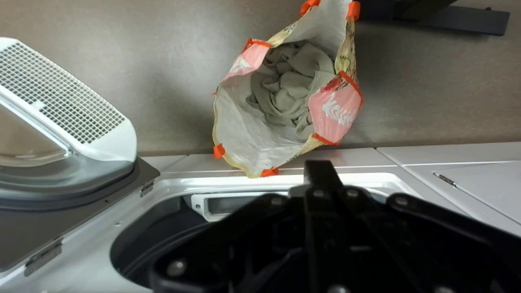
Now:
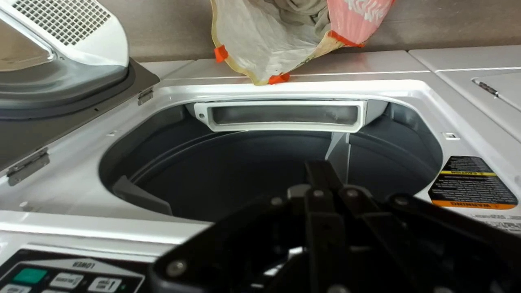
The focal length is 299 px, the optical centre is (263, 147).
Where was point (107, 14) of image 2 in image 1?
[122, 118]
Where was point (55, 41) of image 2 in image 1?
[72, 140]
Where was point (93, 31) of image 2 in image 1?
[108, 131]
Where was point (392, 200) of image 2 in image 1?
on the gripper
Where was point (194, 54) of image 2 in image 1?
[186, 150]
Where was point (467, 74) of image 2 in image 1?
[428, 168]
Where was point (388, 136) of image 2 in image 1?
hidden
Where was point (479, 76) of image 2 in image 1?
[438, 170]
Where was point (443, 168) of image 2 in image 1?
hidden
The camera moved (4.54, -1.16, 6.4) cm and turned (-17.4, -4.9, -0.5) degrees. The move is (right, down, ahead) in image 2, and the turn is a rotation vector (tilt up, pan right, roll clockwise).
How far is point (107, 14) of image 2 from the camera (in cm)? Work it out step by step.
Same point in image 1: (122, 118)
Lens distortion: small
Without the rotation = (122, 118) rotated by (17.4, 4.9, 0.5) degrees = (143, 22)
Shift in x = 143 − 107 = 36 px
Pixels from centre = 143 − 263 = -120 px
Depth = (focal length × move right − pixels from centre × move ahead) ÷ shift = (299 × 4.54 − (-120) × 6.4) ÷ 36 = (1357.46 − (-768)) ÷ 36 = 2125.46 ÷ 36 = 59.0 cm
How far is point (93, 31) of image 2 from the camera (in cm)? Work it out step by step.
Same point in image 1: (108, 131)
Lens distortion: small
Without the rotation = (108, 131) rotated by (17.4, 4.9, 0.5) degrees = (131, 37)
Shift in x = 131 − 93 = 38 px
Pixels from centre = 131 − 263 = -132 px
Depth = (focal length × move right − pixels from centre × move ahead) ÷ shift = (299 × 4.54 − (-132) × 6.4) ÷ 38 = (1357.46 − (-844.8)) ÷ 38 = 2202.26 ÷ 38 = 58.0 cm
